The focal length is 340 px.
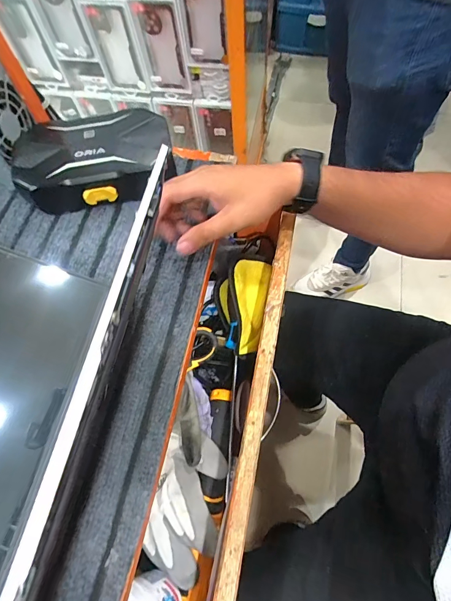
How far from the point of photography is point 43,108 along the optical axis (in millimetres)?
486

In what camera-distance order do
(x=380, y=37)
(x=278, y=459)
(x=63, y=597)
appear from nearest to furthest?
(x=63, y=597)
(x=380, y=37)
(x=278, y=459)

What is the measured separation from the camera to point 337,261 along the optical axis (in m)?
1.11

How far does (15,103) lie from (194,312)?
33.8 centimetres

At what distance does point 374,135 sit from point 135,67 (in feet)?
1.94

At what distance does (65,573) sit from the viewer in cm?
27.0

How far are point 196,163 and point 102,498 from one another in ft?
1.32

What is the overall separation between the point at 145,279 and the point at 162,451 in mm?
184

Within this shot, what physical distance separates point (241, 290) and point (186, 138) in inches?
30.10

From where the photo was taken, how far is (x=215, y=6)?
743 millimetres

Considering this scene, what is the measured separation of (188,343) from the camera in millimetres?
360

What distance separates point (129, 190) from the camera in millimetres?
432

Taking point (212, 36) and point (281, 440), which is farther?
point (281, 440)

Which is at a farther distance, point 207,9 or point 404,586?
point 207,9

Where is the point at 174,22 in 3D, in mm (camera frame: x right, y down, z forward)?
(-106, -582, 780)

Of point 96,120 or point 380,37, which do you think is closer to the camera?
point 96,120

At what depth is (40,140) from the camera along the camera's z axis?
0.44m

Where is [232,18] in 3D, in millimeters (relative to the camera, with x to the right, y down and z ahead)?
(17, -575, 755)

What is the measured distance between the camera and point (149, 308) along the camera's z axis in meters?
0.38

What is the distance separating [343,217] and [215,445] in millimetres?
307

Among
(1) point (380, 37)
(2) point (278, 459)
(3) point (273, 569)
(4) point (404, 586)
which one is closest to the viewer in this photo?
(4) point (404, 586)

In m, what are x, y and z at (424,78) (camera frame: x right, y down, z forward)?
(0.322, -0.353, 0.572)

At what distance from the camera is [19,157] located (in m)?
0.43
